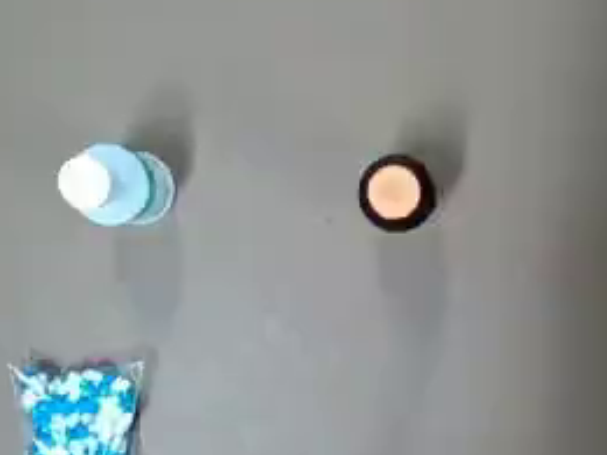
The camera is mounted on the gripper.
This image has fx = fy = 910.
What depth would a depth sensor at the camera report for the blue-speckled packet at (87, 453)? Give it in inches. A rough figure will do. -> About 24 in.
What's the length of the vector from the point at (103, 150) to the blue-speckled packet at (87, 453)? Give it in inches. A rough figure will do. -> About 8 in.
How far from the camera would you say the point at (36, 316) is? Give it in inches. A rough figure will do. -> About 25 in.
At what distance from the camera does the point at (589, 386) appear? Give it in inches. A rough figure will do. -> About 23 in.
